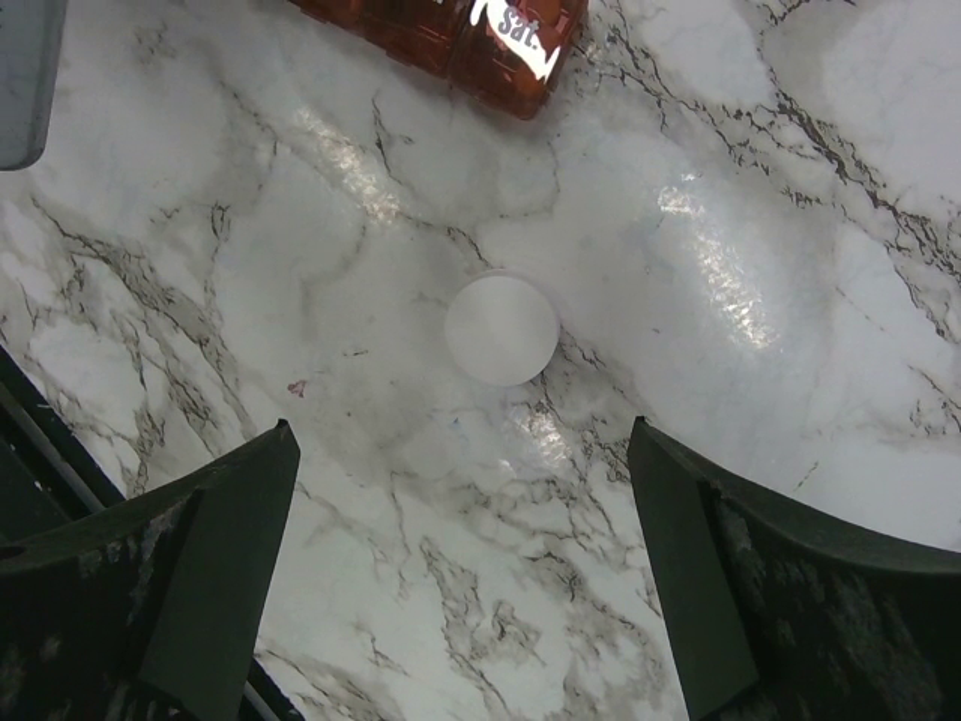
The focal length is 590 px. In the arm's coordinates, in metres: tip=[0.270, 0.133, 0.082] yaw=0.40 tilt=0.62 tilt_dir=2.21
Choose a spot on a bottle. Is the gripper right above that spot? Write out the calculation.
Bottle: pixel (502, 51)
Going straight down, the gripper lands at: (495, 373)
Offset right in the image ~ 0.006 m
Offset up in the image ~ 0.099 m
Image right, in the arm's axes = (cos(yaw), sin(yaw)) = (cos(0.40), sin(0.40)) = (0.921, 0.389)
Image up, in the arm's axes = (-sin(yaw), cos(yaw)) = (-0.389, 0.921)
Move = offset right * image right + offset up * image up = 0.006 * (0.921, 0.389) + 0.099 * (-0.389, 0.921) = (-0.033, 0.094) m
Goal = tip + move = (0.270, 0.133) + (-0.033, 0.094) = (0.237, 0.227) m
Distance to move = sqrt((-0.033)**2 + 0.094**2) = 0.100 m
Lined up (within 0.02 m)? 0.100 >= 0.02, so no
